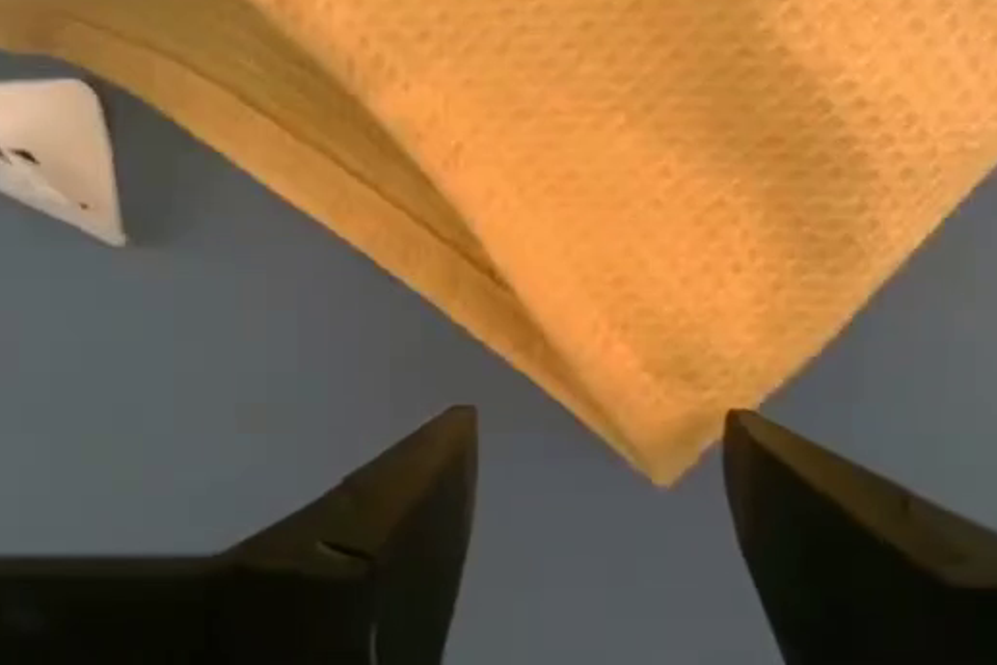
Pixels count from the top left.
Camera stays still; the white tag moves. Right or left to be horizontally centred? Right
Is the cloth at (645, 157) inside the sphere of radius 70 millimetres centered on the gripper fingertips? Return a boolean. True
